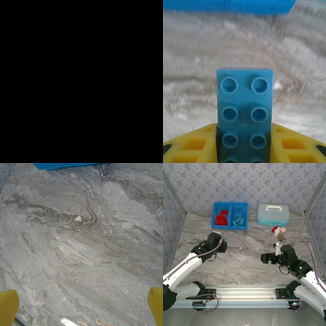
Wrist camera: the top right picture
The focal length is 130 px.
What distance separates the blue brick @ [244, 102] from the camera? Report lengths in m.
I'd say 0.076 meters.
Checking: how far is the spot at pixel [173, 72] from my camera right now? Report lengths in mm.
It's 259 millimeters away.
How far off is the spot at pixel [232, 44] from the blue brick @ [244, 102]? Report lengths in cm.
Estimated: 24.5 centimeters.
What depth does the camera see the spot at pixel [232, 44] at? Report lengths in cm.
Roughly 30.0 centimeters.
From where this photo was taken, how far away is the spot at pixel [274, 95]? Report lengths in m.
0.284 meters from the camera.
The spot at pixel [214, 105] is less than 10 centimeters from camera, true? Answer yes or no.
No.
